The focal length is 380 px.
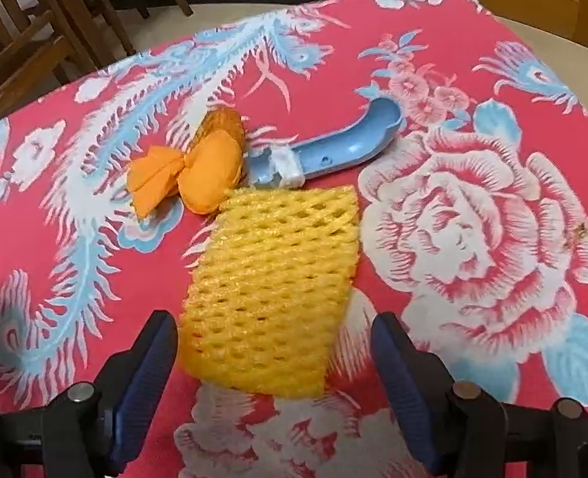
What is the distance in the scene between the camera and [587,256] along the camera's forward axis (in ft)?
0.42

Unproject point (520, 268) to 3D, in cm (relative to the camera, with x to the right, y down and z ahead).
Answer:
(9.3, 1.3, 13.3)

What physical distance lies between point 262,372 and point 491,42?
25.2cm

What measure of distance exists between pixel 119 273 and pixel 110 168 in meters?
0.08

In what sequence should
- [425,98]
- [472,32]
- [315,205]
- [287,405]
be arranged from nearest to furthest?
1. [287,405]
2. [315,205]
3. [425,98]
4. [472,32]

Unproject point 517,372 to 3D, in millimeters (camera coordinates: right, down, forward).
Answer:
(82, 50, 114)

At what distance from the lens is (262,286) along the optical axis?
0.13 meters

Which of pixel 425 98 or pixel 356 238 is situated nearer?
pixel 356 238

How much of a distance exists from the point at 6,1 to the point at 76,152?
0.88 meters

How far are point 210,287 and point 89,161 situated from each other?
15.0 centimetres

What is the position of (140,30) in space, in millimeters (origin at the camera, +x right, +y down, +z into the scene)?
(-770, -1054, 1565)

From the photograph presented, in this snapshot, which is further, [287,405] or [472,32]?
[472,32]

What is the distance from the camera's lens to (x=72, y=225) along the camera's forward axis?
0.19 meters

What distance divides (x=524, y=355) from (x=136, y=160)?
206 millimetres

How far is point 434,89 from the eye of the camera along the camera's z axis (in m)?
0.19

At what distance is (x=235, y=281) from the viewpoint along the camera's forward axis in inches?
5.33

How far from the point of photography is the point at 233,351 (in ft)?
0.40

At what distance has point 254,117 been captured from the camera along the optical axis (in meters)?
0.21

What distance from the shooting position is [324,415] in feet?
0.40

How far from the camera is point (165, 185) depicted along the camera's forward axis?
17.0cm

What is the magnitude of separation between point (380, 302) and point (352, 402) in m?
0.04

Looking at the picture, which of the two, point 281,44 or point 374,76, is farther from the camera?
point 281,44

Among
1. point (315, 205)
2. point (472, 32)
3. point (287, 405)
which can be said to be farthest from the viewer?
point (472, 32)
